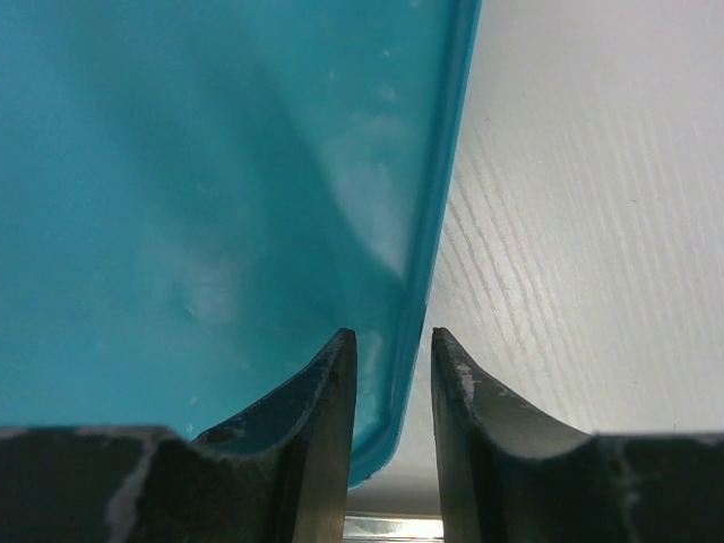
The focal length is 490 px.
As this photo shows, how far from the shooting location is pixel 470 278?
6.22 inches

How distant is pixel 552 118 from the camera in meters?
0.14

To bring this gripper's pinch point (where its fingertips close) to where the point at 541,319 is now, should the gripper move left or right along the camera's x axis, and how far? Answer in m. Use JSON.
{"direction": "right", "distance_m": 0.053}

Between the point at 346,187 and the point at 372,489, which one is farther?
the point at 372,489

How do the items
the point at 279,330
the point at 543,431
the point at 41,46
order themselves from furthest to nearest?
the point at 279,330 → the point at 41,46 → the point at 543,431

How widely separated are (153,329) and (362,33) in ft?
0.35

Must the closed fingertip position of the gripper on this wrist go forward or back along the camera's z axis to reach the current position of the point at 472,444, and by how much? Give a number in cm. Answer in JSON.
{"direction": "back", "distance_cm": 8.2}

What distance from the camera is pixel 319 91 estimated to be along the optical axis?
137mm

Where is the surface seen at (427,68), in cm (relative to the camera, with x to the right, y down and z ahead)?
(1.9, -5.7, 13.7)

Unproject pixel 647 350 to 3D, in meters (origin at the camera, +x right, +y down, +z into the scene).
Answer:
(0.106, 0.029, 0.173)

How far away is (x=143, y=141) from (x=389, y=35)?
0.07 meters

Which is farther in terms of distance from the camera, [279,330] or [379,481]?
[379,481]

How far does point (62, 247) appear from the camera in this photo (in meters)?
0.14

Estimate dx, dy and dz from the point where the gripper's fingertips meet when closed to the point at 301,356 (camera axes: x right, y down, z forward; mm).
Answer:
(-29, 9, 13)

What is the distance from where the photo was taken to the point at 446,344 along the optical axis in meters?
0.12

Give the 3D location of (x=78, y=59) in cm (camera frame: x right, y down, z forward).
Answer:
(-7.2, -5.4, 12.9)

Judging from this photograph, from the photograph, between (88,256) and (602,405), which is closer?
(88,256)

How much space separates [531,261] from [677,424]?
0.324 feet

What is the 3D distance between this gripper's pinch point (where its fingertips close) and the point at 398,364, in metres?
0.02

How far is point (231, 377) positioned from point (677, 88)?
0.554 ft

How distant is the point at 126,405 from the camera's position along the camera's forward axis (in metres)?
0.16

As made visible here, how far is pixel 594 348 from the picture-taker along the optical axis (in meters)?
0.17

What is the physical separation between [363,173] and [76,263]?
86 mm

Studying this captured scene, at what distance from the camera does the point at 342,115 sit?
0.457 feet

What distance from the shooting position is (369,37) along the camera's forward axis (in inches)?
5.25

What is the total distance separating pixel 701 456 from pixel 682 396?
18.5 centimetres

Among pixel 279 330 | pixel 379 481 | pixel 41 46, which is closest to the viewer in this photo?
pixel 41 46
